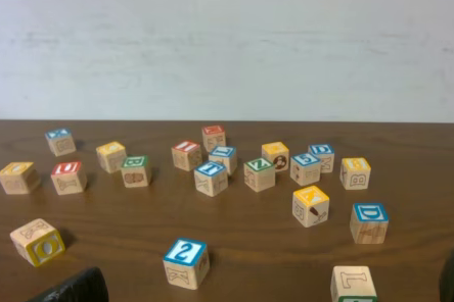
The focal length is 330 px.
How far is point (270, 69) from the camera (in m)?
0.57
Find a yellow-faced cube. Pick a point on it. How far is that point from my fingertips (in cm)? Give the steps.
Where the fingertips would meet: pixel (269, 294), depth ≈ 9.5 cm
Yellow-faced cube: pixel (35, 237), depth ≈ 31.1 cm
Forward = object depth - fingertip depth = 31.1 - 9.5 = 21.6 cm
Right of the fingertips ≈ -22.1 cm
Down from the fingertips ≈ 2.6 cm
Total distance = √(forward² + right² + down²) = √(21.6² + (-22.1)² + 2.6²) = 31.0 cm
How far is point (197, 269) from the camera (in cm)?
29.1
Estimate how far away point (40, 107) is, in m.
0.62
